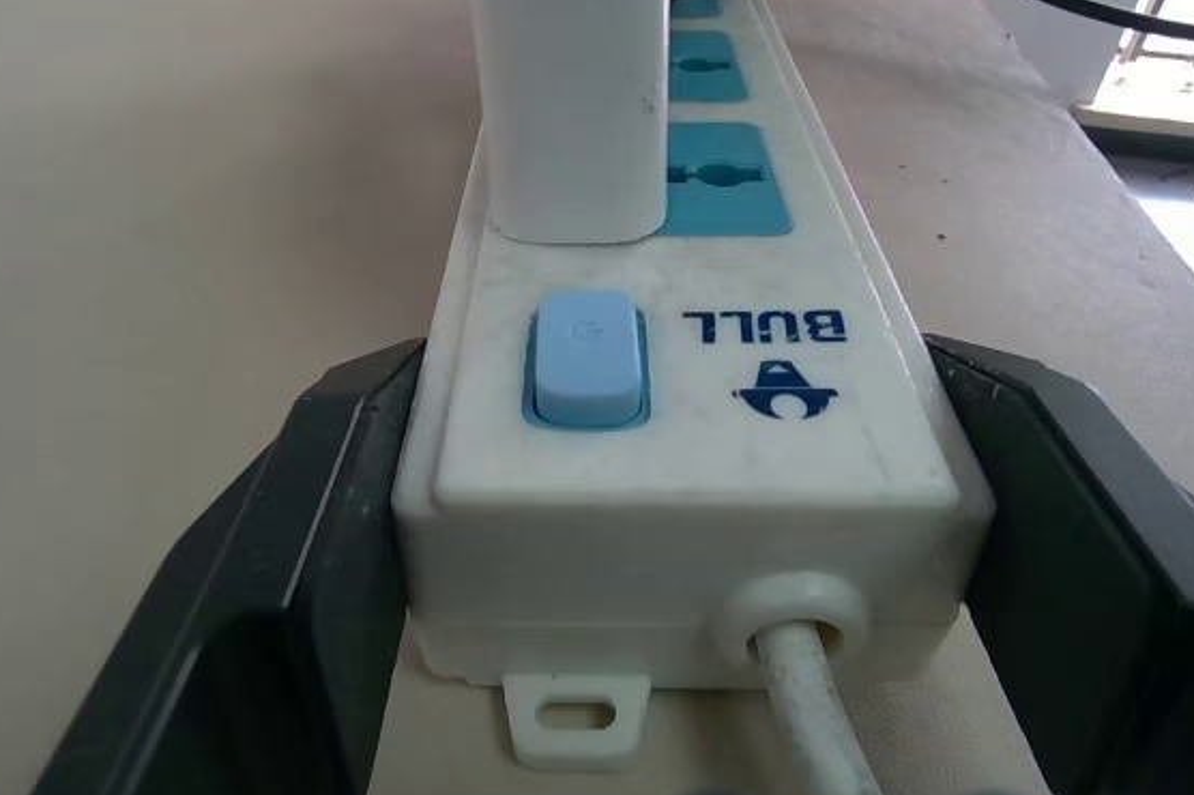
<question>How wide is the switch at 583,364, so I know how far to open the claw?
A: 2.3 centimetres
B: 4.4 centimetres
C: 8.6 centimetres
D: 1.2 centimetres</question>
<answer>D</answer>
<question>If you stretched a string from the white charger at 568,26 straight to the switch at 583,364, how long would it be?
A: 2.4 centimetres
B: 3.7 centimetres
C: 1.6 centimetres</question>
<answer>B</answer>
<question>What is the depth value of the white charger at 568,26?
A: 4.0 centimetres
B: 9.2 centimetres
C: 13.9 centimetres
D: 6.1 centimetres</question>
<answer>B</answer>
